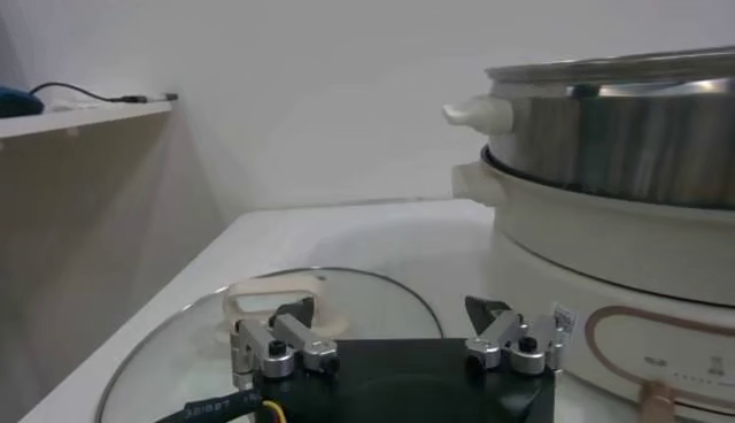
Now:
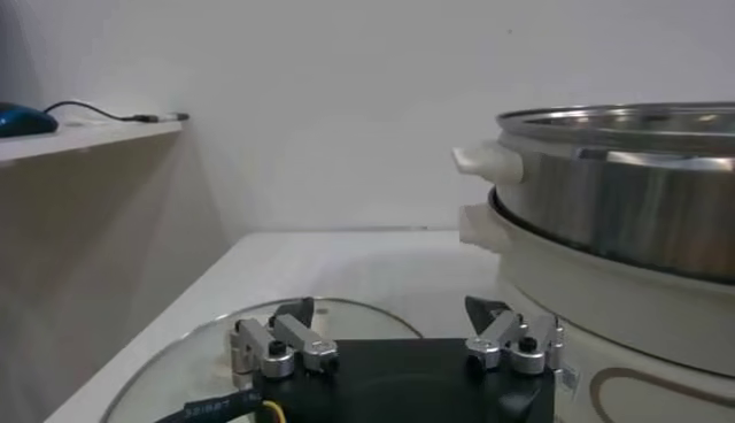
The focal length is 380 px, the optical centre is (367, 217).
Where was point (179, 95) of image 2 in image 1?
[167, 75]
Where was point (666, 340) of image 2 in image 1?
[662, 275]
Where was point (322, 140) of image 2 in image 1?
[314, 114]
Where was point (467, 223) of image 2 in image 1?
[461, 180]
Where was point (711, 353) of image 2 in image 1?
[706, 284]
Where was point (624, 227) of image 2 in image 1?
[617, 162]
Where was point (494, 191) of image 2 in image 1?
[486, 147]
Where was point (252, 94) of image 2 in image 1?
[240, 70]
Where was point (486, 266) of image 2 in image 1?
[483, 231]
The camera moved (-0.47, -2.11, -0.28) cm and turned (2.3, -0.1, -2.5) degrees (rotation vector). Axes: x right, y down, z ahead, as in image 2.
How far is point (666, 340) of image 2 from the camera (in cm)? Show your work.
Match in image 1: (662, 275)
Lens distortion: small
Corrected for the turn = (662, 275) rotated by (-2.3, 0.1, 2.5) degrees = (662, 304)
Disparity in y = 304 − 340 = -36 px
Pixels from centre = 304 − 217 = 87 px
Depth = (focal length × move down − pixels from centre × move ahead) / disparity = (380 × (-2.11) − 87 × (-0.28)) / (-36) = (-801.8 − (-24.36)) / (-36) = -777.44 / (-36) = 21.6 cm
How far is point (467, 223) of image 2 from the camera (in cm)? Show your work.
Match in image 1: (461, 180)
Lens distortion: small
Corrected for the turn = (461, 180) rotated by (-2.3, 0.1, 2.5) degrees = (463, 199)
Disparity in y = 199 − 223 = -24 px
Pixels from centre = 199 − 217 = -18 px
Depth = (focal length × move down − pixels from centre × move ahead) / disparity = (380 × (-2.11) − (-18) × (-0.28)) / (-24) = (-801.8 − 5.04) / (-24) = -806.84 / (-24) = 33.6 cm
